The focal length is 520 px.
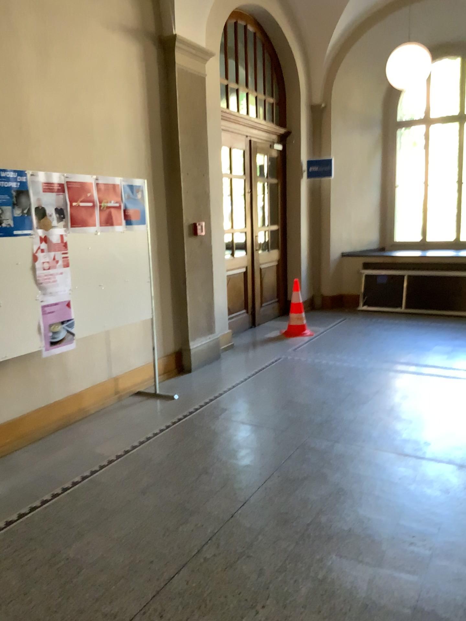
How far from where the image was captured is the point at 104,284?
4113 mm

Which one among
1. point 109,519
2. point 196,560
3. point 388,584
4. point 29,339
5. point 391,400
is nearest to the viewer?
point 388,584

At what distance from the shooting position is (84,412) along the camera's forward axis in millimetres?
4328

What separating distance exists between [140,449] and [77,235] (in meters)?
1.61

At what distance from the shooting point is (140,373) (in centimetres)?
497

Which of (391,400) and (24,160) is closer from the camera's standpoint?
(24,160)

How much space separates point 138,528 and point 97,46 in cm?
365

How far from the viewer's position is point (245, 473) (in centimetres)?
329

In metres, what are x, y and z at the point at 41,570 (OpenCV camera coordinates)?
(-0.89, 1.24, 2.41)

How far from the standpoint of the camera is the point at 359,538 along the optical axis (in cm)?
258

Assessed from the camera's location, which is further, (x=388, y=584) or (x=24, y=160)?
(x=24, y=160)

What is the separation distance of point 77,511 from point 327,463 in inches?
61.5

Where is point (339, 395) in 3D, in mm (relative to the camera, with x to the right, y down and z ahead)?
(958, 815, 4617)

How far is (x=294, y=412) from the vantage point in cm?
425

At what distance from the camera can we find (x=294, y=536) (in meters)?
2.62

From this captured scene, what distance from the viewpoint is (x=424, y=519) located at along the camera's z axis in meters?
2.74

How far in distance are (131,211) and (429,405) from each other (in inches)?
117

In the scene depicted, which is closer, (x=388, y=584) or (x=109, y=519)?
(x=388, y=584)

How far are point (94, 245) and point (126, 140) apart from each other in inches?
47.3

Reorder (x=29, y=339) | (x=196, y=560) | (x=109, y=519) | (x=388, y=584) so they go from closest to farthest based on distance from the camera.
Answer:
(x=388, y=584)
(x=196, y=560)
(x=109, y=519)
(x=29, y=339)

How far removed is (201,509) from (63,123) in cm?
296

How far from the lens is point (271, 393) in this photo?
472 cm

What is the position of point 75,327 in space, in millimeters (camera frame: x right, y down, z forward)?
(-1157, 176, 3836)
